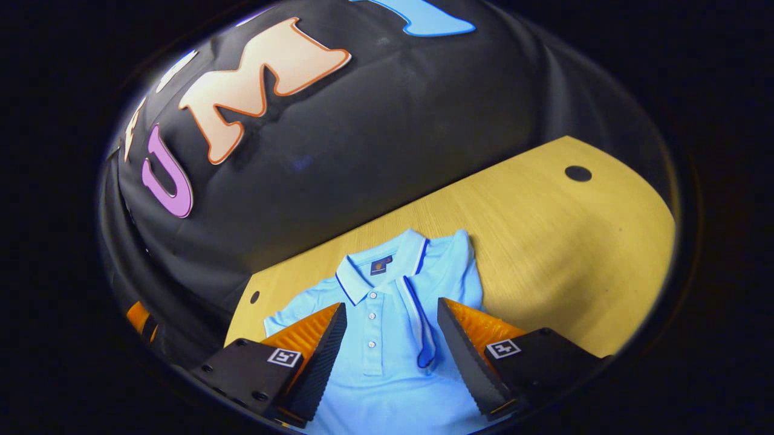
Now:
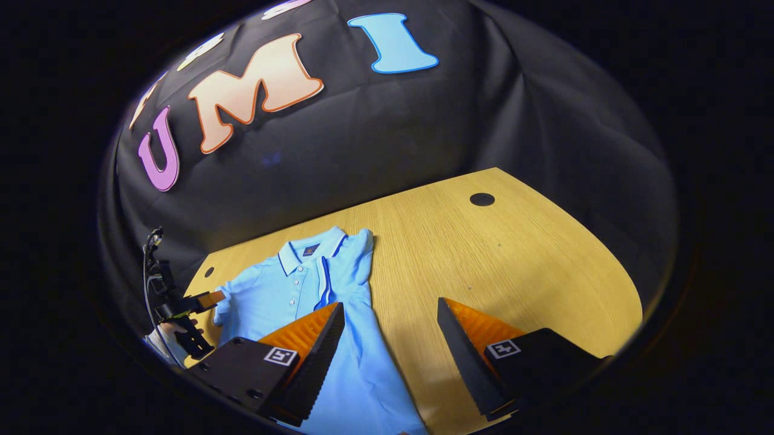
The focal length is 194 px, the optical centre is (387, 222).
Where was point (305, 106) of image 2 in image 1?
[332, 81]
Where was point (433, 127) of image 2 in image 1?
[497, 92]
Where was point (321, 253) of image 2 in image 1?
[401, 270]
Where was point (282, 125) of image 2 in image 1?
[308, 108]
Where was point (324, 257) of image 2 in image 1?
[406, 276]
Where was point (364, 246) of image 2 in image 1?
[467, 256]
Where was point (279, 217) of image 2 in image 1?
[328, 224]
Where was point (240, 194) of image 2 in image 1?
[273, 204]
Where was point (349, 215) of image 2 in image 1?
[419, 212]
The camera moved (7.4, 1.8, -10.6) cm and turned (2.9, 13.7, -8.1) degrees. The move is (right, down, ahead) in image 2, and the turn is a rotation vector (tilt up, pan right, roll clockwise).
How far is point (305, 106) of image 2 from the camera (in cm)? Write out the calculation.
Match in image 1: (332, 81)
Lens distortion: too large to triangulate
Estimated depth ≈ 32.5 cm
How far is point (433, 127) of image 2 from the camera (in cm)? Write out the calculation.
Match in image 1: (497, 92)
Lens distortion: too large to triangulate
Estimated depth ≈ 41.4 cm
